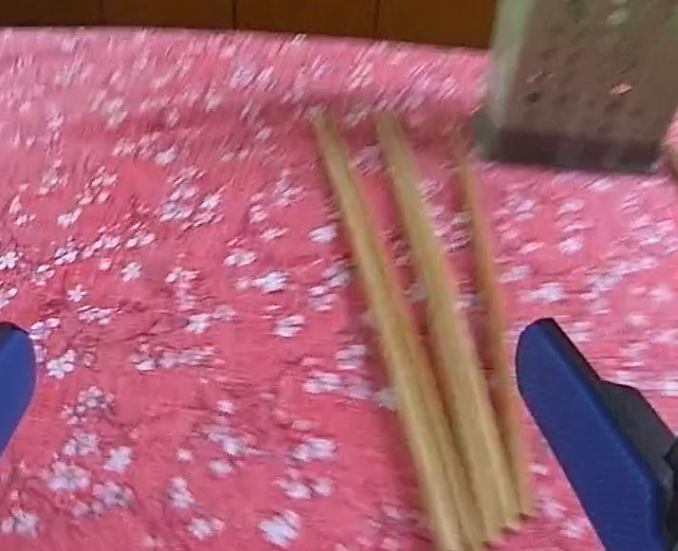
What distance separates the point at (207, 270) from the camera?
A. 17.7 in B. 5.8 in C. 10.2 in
C
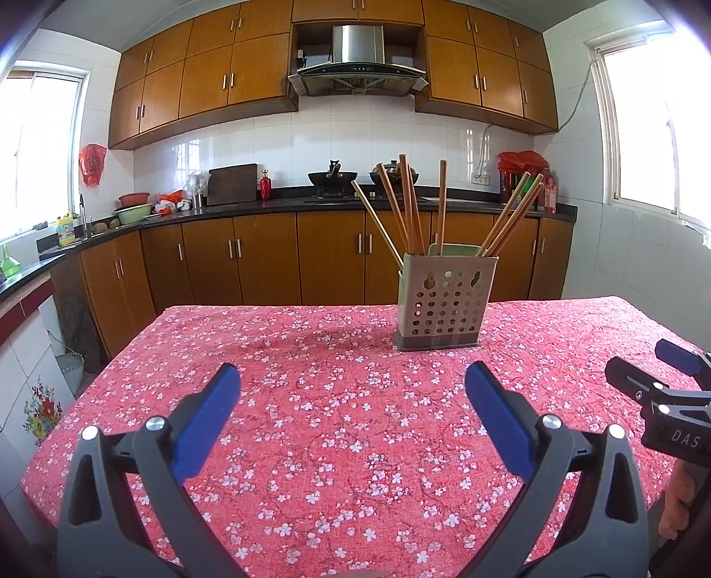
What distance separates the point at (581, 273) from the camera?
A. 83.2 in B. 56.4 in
B
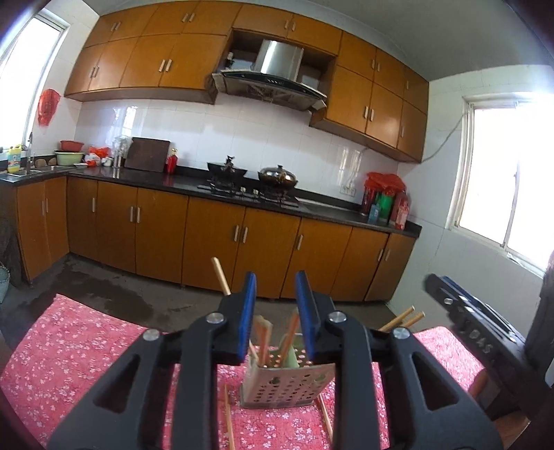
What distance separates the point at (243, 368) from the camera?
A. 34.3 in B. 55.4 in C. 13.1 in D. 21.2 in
C
